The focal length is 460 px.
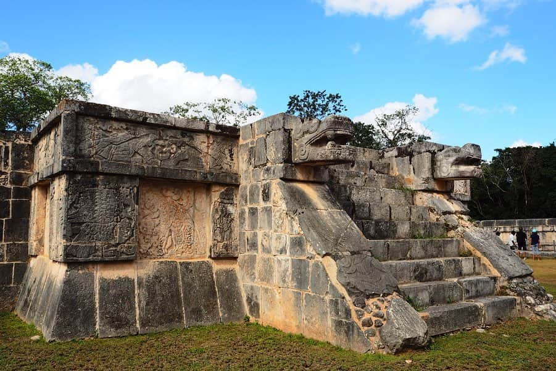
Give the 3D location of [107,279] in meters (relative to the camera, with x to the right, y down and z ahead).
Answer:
(-1.93, 1.06, 5.15)

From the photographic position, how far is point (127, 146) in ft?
18.0

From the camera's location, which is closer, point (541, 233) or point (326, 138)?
point (326, 138)

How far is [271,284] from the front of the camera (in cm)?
550

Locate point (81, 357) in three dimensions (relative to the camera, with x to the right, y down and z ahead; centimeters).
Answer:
(-185, 162, 429)

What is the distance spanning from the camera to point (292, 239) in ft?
17.2

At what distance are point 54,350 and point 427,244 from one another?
15.4 ft

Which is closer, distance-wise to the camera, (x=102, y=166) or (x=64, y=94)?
(x=102, y=166)

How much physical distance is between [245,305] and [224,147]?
2.12 m

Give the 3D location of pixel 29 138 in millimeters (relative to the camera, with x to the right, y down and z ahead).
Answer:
(-3609, -682, 6629)

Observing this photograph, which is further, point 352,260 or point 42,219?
point 42,219

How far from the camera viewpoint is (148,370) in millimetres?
4016

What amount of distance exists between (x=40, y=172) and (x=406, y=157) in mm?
5590

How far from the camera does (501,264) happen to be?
259 inches

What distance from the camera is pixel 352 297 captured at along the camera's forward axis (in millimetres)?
4535

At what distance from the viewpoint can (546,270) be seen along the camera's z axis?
491 inches

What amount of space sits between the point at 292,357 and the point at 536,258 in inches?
589

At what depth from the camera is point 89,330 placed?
4863 millimetres

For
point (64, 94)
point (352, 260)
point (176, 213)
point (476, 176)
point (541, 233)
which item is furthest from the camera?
point (64, 94)

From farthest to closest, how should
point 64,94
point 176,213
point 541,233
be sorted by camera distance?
point 64,94
point 541,233
point 176,213

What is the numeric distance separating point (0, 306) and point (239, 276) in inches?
131

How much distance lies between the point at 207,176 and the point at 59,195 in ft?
5.79

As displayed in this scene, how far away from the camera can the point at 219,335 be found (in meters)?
5.17
